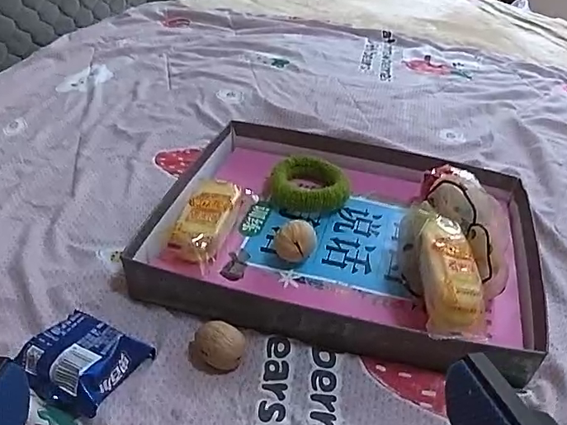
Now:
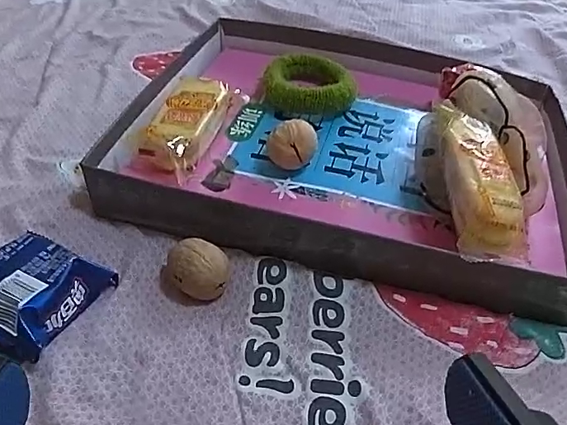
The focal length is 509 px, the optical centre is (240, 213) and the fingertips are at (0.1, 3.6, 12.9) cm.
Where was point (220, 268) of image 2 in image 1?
[238, 345]
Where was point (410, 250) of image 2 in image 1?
[389, 330]
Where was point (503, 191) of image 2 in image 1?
[466, 281]
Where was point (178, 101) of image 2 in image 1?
[199, 201]
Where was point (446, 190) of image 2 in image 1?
[421, 280]
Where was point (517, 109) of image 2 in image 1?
[485, 207]
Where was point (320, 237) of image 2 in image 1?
[317, 319]
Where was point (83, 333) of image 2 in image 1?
[129, 395]
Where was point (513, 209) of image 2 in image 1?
[474, 295]
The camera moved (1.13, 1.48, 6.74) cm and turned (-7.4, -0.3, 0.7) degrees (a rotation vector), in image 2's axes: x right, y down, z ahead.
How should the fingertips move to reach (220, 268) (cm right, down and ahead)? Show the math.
Match in image 1: (238, 345)
Lens distortion: small
With the camera's turn undone = (238, 345) rotated by (7.4, 0.3, -0.7) degrees = (242, 277)
Parallax in x = 242 - 220 = 22 px
Pixels from centre = 242 - 240 = 2 px
Depth = (focal length * move right - pixels from centre * move ahead) / parallax = (509 * 1.13 - 2 * 6.74) / 22 = (575.17 - 13.48) / 22 = 561.69 / 22 = 25.5 cm
Right of the camera = (x - centre x) * depth / focal length = (220 - 240) * 25.5 / 509 = -1.0 cm
Down from the camera = (y - centre y) * depth / focal length = (268 - 213) * 25.5 / 509 = 2.8 cm
From the fingertips = (right, down, depth) - fingertips = (-1.0, 2.8, 25.5) - (0.1, 3.6, 12.9) = (-1.1, -0.8, 12.6) cm
Between the fingers? no
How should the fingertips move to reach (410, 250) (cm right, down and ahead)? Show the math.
Match in image 1: (389, 330)
Lens distortion: too large to triangulate
Depth ~ 24.1 cm
Right of the camera ~ 8.4 cm
Down from the camera ~ 1.8 cm
From the fingertips = (right, down, depth) - fingertips = (8.4, 1.8, 24.1) - (0.1, 3.6, 12.9) = (8.3, -1.8, 11.2) cm
Between the fingers? no
